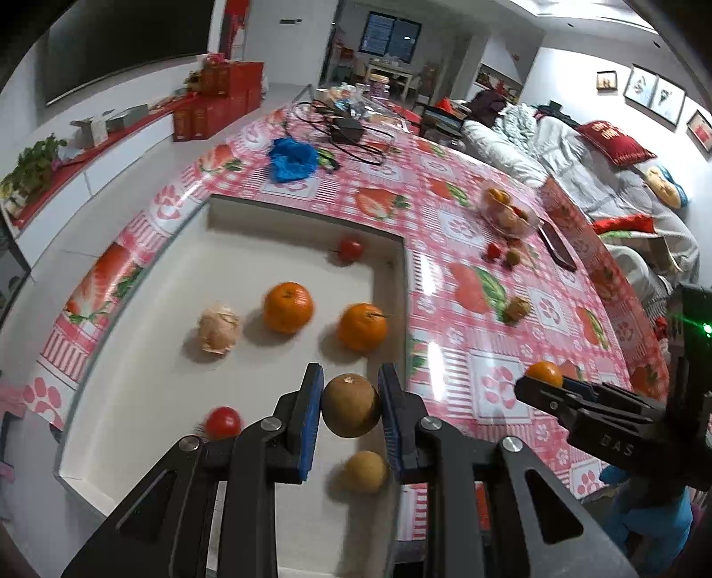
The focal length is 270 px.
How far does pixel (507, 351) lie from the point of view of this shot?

24.5 cm from the camera.

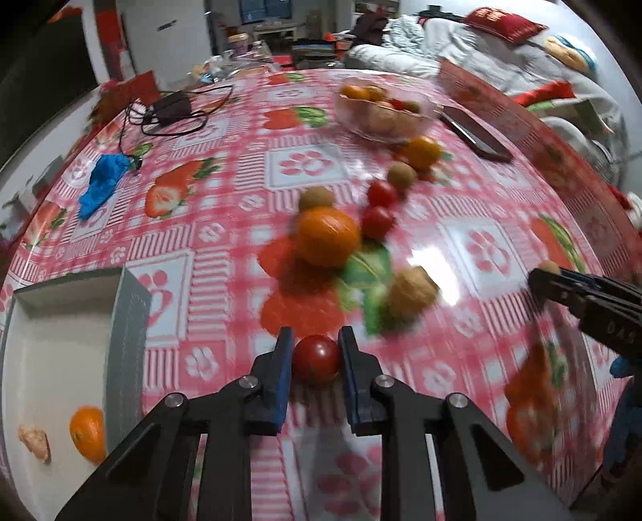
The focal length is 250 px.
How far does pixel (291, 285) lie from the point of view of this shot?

14.5 cm from the camera.

